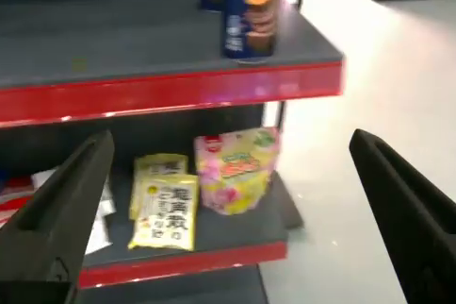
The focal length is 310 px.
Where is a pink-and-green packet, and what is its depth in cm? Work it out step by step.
Position in the image: (235, 170)
Edges: (200, 177), (274, 166)
Size in pixels = √((274 - 200)² + (177 - 166)²) = 75 px
True size ≈ 16.1 cm
Depth = focal length × true size / size in pixels = 310 × 16.1 / 75 = 66.5 cm
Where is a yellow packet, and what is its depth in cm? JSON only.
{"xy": [162, 212], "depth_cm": 68.5}
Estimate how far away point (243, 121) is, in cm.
81.7
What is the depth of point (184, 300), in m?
0.981
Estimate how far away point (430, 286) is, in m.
0.079
